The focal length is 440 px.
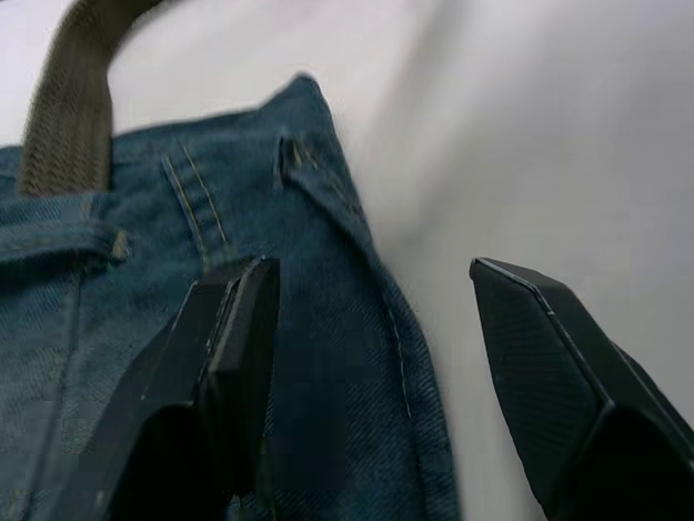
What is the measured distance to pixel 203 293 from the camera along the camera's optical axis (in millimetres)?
67

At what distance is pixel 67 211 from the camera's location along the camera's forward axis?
121 mm

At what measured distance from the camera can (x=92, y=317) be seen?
104 millimetres

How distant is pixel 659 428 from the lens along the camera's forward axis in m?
0.051

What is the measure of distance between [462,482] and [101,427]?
0.079 meters

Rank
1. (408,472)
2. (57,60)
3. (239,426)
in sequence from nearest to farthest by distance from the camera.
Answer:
(239,426), (408,472), (57,60)

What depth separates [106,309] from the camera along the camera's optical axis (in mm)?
105

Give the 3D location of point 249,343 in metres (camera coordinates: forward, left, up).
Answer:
(0.061, 0.014, -0.012)

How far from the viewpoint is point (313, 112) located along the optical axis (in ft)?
0.457

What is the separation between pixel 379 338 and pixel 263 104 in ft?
0.309

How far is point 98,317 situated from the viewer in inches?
4.09

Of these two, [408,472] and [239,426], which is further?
[408,472]

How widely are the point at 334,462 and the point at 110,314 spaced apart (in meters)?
0.063

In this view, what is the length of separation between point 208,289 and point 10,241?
0.086 metres

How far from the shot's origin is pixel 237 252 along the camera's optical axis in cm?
11.4

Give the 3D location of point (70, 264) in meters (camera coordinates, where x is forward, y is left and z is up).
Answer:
(0.110, 0.071, -0.001)

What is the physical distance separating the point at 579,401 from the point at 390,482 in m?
0.040

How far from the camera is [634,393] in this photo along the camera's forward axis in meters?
0.055

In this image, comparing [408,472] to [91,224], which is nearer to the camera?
[408,472]

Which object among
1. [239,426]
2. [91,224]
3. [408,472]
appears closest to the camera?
[239,426]

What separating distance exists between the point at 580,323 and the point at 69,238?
0.119m

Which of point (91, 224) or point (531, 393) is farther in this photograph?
point (91, 224)

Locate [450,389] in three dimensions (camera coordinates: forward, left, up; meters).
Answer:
(0.108, -0.026, -0.032)
